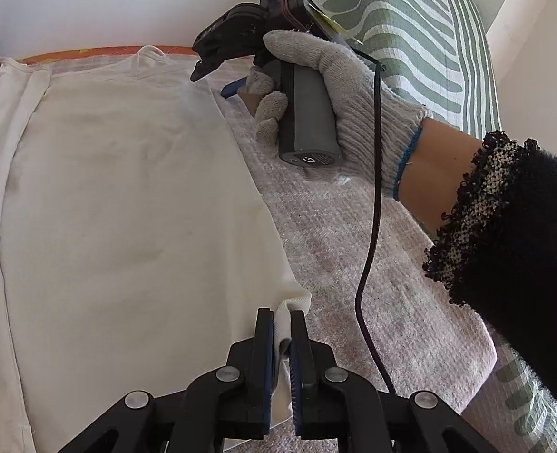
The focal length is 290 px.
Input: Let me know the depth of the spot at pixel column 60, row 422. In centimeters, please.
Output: 8.2 centimeters
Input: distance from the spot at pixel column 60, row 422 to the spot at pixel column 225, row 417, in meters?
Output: 0.096 meters
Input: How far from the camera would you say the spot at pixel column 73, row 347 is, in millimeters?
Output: 106 millimeters
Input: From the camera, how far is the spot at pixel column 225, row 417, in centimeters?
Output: 6.3 centimeters
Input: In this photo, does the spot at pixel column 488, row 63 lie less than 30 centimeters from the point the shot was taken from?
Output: no
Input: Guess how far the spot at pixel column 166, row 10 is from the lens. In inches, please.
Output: 15.1 inches
